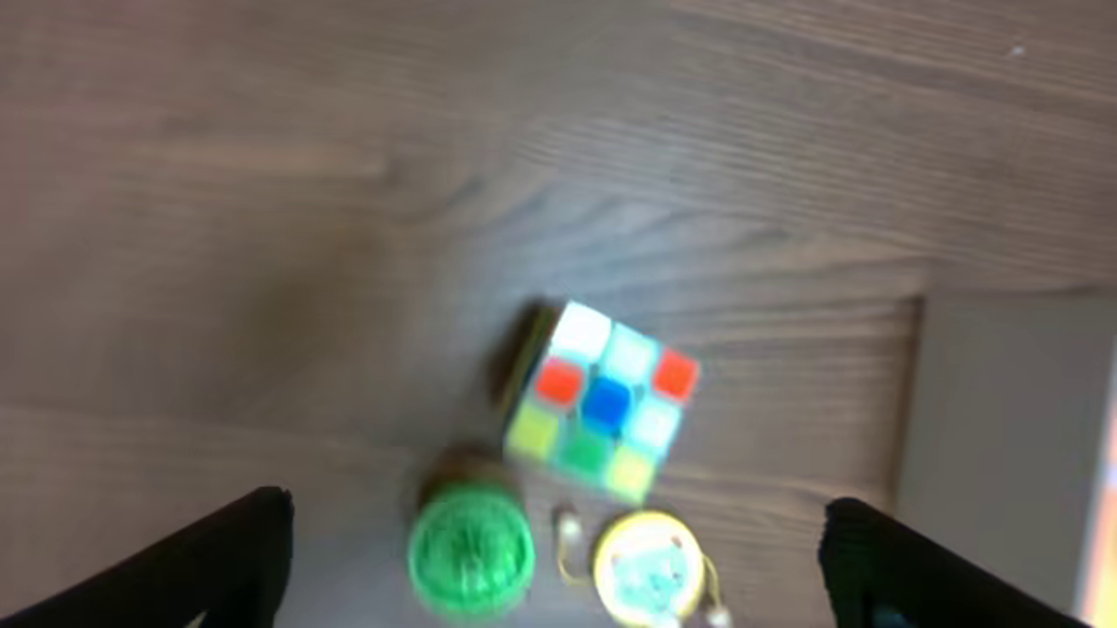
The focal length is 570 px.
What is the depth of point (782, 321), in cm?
27.4
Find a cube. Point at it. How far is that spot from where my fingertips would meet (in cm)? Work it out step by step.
Where the fingertips would meet: pixel (556, 516), depth ≈ 9.5 cm
Cube: pixel (603, 386), depth ≈ 20.1 cm
Forward = object depth − fingertip depth = 20.1 − 9.5 = 10.6 cm
Right of the fingertips ≈ 1.5 cm
Down from the fingertips ≈ -0.9 cm
Distance = √(forward² + right² + down²) = √(10.6² + 1.5² + (-0.9)²) = 10.7 cm
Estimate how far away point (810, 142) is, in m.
0.273
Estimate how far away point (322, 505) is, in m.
0.241
